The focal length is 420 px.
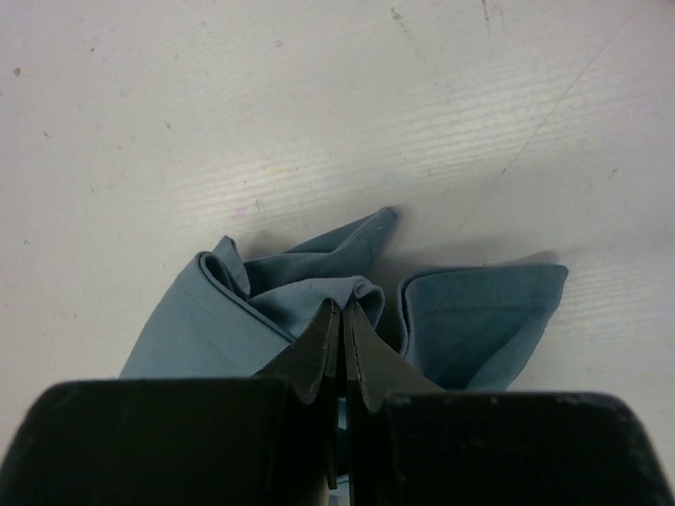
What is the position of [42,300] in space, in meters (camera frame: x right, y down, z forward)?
(-0.244, 0.033, 0.330)

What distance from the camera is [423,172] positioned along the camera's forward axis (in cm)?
21.9

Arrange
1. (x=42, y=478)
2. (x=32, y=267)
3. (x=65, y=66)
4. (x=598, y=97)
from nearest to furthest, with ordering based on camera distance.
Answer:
(x=42, y=478) → (x=598, y=97) → (x=65, y=66) → (x=32, y=267)

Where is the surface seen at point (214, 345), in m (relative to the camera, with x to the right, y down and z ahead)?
(-0.068, 0.044, 0.215)

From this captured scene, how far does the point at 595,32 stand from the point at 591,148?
0.05 metres

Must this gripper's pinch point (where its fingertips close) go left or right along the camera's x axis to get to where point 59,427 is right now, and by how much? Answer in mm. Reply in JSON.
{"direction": "left", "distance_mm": 20}

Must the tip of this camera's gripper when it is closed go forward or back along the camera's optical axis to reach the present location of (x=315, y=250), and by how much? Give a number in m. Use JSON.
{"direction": "forward", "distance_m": 0.086}

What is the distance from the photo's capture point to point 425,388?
3.11 inches

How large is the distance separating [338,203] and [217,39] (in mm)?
119

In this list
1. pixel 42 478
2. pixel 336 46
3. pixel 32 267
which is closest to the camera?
pixel 42 478

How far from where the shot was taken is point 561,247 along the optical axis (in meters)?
0.21

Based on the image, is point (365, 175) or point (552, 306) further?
point (365, 175)

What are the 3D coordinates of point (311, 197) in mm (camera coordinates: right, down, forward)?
(-20, -36, 241)

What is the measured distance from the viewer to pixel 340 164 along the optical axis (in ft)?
0.76

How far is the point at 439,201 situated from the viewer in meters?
0.22

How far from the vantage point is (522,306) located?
206 mm

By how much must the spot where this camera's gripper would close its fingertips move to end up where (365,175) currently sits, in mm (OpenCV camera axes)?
(12, -64, 79)

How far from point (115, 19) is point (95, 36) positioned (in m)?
0.02

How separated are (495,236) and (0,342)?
0.41m

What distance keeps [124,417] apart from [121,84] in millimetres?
295

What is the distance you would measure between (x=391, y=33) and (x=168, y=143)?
153 millimetres

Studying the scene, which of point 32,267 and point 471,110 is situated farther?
point 32,267

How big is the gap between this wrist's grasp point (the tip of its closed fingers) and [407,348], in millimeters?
79

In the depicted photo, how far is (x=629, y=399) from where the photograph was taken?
210mm

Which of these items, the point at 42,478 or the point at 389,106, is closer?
the point at 42,478

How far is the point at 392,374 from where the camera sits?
0.268 feet

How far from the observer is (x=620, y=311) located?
0.666 ft
